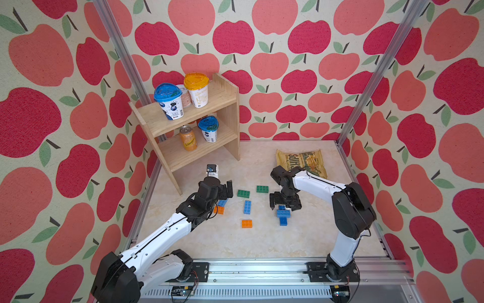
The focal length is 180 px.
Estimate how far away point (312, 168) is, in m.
1.02
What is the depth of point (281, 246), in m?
0.82
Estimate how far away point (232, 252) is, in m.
0.81
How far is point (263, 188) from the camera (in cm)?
99.2
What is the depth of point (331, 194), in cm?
52.6
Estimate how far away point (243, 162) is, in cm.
113.2
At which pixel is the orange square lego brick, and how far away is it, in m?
(245, 223), 0.871 m
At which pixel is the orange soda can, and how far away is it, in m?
(187, 136), 0.818 m
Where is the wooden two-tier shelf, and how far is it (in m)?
(223, 106), 0.792 m
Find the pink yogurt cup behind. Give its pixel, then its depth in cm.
(187, 103), 76.0 cm
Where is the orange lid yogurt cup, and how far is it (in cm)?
(199, 98), 72.2 cm
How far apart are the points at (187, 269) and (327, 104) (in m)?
1.08
